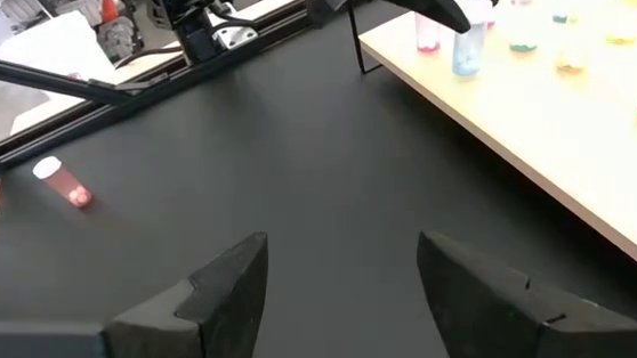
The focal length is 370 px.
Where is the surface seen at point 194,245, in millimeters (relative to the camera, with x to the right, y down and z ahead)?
(-117, 63, 341)

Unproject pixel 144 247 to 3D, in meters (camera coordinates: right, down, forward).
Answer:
(-0.171, 0.068, 0.355)

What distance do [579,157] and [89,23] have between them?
268.1cm

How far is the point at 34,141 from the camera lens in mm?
524

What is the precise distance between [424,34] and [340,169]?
157 millimetres

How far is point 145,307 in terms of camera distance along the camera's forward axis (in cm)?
6.1

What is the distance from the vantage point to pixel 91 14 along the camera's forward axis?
219.5 cm

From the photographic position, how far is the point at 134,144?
0.482 m

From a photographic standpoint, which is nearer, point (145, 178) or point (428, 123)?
point (428, 123)

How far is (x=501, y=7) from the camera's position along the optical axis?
15.55 inches

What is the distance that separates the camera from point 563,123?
27.7 cm

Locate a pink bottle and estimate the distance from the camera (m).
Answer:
[59,185], 0.398 m

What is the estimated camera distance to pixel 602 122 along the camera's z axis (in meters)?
0.270

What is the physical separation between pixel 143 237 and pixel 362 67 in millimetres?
317

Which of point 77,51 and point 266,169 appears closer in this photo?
point 266,169

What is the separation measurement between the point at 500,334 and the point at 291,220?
27.1 centimetres

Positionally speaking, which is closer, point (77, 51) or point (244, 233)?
point (244, 233)

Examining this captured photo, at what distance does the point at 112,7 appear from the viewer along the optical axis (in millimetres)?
2587
